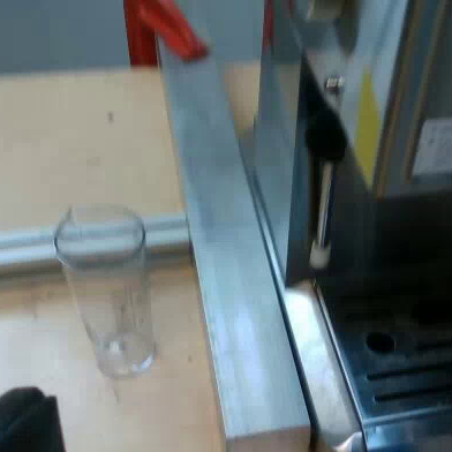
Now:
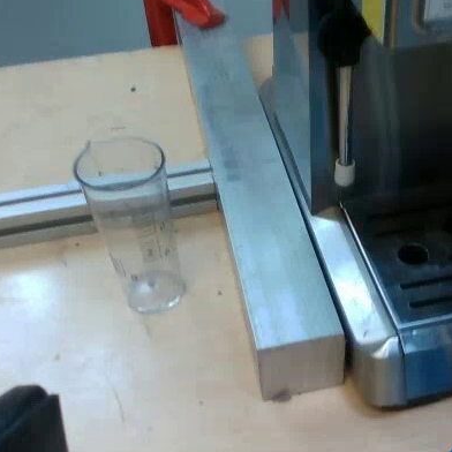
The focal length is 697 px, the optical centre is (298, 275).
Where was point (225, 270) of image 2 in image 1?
[196, 331]
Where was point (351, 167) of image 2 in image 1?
[326, 251]
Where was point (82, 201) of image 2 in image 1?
[56, 252]
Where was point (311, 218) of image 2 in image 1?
[285, 292]
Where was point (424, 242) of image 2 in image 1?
[392, 330]
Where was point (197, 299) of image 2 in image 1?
[167, 362]
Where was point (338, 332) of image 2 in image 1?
[305, 423]
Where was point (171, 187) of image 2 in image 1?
[146, 242]
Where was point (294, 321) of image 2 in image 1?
[263, 408]
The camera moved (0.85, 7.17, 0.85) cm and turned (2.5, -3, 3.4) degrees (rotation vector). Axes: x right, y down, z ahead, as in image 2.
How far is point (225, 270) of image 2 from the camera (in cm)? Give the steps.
Same point in image 1: (196, 331)
Lens distortion: small
Corrected for the turn = (196, 331) rotated by (-2.5, 3, -3.4) degrees = (237, 366)
Parallax in y = 366 − 270 = 96 px
Pixels from centre = 366 − 275 = 91 px
Depth = (focal length × move down − pixels from centre × move ahead) / parallax = (697 × 7.17 − 91 × 0.85) / 96 = (4997.49 − 77.35) / 96 = 4920.14 / 96 = 51.3 cm
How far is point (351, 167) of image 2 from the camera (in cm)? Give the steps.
Same point in image 1: (326, 251)
Lens distortion: small
Corrected for the turn = (326, 251) rotated by (-2.5, 3, -3.4) degrees = (362, 279)
Parallax in y = 279 − 167 = 112 px
Pixels from centre = 279 − 275 = 4 px
Depth = (focal length × move down − pixels from centre × move ahead) / parallax = (697 × 7.17 − 4 × 0.85) / 112 = (4997.49 − 3.4) / 112 = 4994.09 / 112 = 44.6 cm
